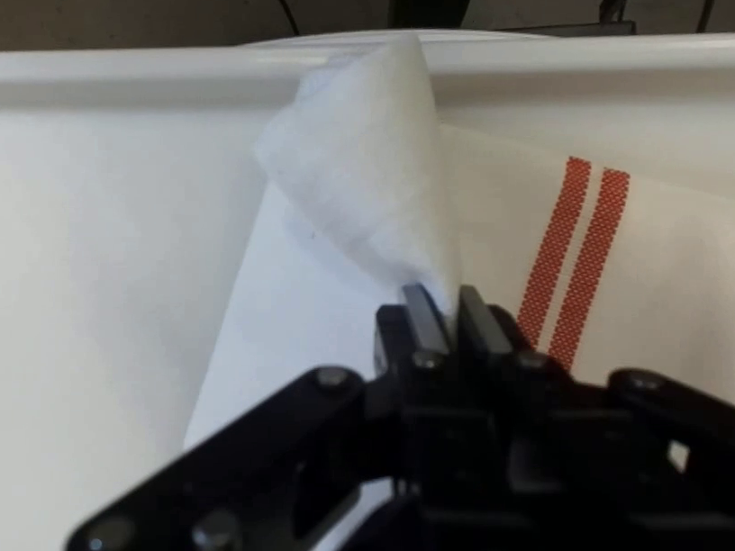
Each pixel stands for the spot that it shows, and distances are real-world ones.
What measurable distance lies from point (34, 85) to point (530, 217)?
8.07 inches

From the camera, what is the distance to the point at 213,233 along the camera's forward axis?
27.0cm

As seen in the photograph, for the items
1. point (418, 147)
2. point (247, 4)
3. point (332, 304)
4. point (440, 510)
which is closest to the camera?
point (440, 510)

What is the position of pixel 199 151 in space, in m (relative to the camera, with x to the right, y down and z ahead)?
(-0.070, -0.052, 0.271)

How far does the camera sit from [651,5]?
1.067m

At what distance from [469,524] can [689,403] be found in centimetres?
5.9

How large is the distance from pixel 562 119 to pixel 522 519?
0.710ft

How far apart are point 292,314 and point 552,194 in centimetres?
11.4

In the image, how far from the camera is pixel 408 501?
0.320 feet

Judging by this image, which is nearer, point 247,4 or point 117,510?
point 117,510

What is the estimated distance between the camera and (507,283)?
26.9 centimetres

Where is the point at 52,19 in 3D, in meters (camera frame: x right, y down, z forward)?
(-0.507, -0.414, 1.021)

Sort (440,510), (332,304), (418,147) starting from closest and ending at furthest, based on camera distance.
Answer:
(440,510) < (418,147) < (332,304)

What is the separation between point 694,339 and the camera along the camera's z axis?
0.262m

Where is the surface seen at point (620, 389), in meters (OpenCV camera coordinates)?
(0.045, 0.021, 0.124)

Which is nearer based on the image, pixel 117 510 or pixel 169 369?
pixel 117 510

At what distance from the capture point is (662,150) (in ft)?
0.886

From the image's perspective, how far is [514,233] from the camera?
0.883ft

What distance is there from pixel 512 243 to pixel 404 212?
108 millimetres

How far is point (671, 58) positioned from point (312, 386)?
19.9 cm

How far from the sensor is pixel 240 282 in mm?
264

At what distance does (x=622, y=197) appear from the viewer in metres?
0.269

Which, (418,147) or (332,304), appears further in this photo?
(332,304)
